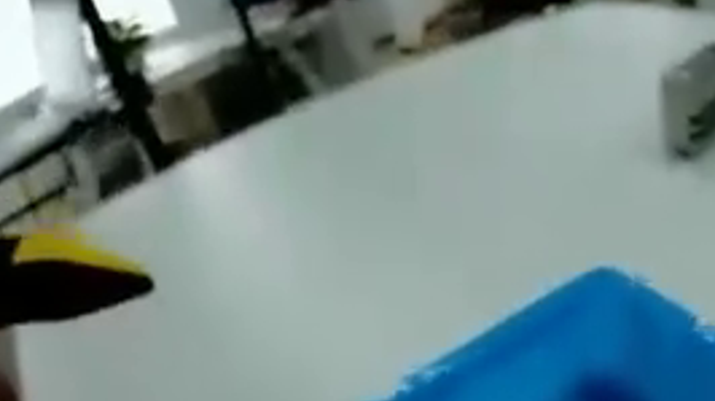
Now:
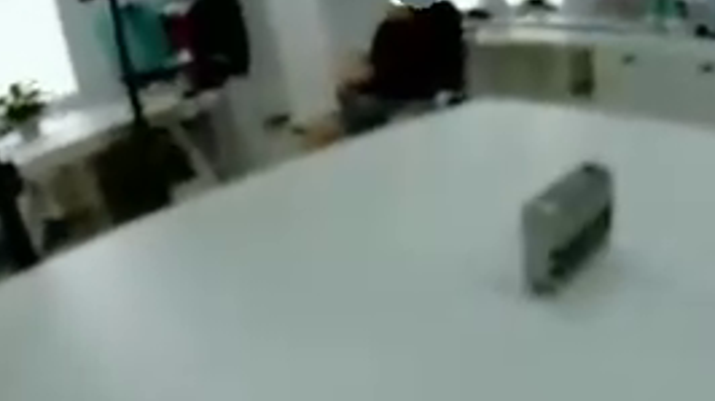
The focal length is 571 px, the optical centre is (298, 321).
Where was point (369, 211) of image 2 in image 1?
[506, 96]
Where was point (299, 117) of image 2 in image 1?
[405, 37]
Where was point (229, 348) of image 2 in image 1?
[395, 210]
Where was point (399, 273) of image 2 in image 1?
[546, 144]
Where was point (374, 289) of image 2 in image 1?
[526, 157]
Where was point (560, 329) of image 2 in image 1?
[700, 191]
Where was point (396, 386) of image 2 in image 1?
[562, 232]
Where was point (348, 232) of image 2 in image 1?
[489, 114]
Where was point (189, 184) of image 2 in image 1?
[303, 103]
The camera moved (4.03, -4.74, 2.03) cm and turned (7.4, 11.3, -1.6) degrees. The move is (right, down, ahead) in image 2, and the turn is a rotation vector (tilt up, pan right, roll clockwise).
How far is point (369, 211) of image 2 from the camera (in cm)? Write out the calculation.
Same point in image 1: (506, 96)
Lens distortion: too large to triangulate
Depth ≈ 61.1 cm
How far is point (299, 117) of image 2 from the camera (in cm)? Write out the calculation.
Same point in image 1: (405, 37)
Lens distortion: too large to triangulate
Depth ≈ 403.8 cm
